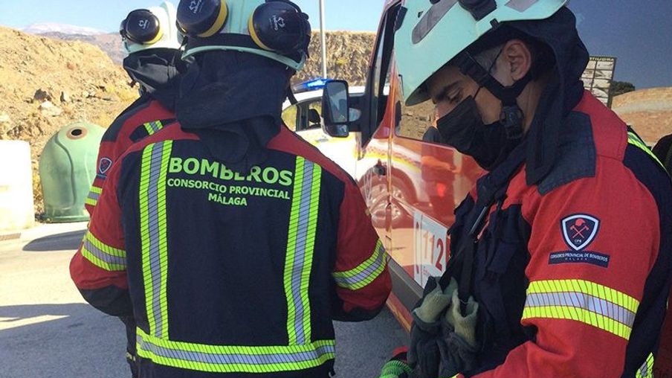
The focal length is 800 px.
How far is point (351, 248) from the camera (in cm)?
174.4
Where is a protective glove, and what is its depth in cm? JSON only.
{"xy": [429, 330], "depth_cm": 151.3}
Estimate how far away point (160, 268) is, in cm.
163.9
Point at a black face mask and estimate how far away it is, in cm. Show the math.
Position in the image: (476, 135)
Opposite edges: (444, 115), (507, 155)
Apparent size = √((507 − 444)² + (155 − 115)²) = 75 px
Physical size ≈ 13.8 cm
Distance = focal length × physical size ÷ apparent size = 800 × 13.8 ÷ 75 = 147.2 cm
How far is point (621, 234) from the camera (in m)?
1.211
